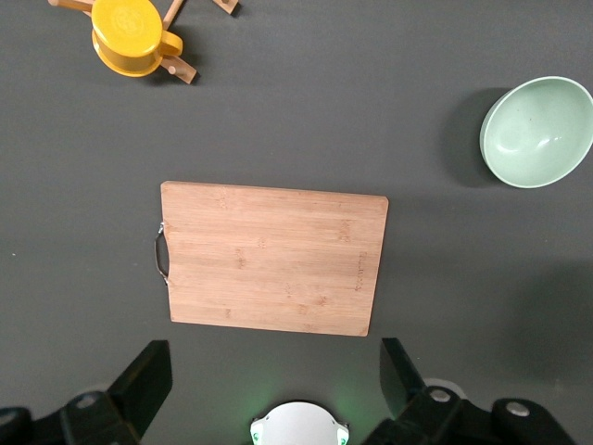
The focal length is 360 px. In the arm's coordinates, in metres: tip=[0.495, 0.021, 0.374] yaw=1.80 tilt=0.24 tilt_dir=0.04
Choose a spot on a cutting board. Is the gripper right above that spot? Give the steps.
Cutting board: pixel (264, 259)
Where the gripper would land: (303, 185)
Gap right in the image ~ -0.062 m
Gap up in the image ~ -0.112 m
Image right, in the arm's axes = (cos(yaw), sin(yaw)) = (cos(1.80), sin(1.80)) = (-0.227, 0.974)
Image up, in the arm's axes = (-sin(yaw), cos(yaw)) = (-0.974, -0.227)
Move = gap right * image right + gap up * image up = -0.062 * (-0.227, 0.974) + (-0.112) * (-0.974, -0.227) = (0.123, -0.035) m
Goal = tip + move = (0.495, 0.021) + (0.123, -0.035) = (0.618, -0.014) m
Length of the move = sqrt(0.123**2 + (-0.035)**2) = 0.128 m
Lined up (within 0.02 m)? 0.128 >= 0.02, so no
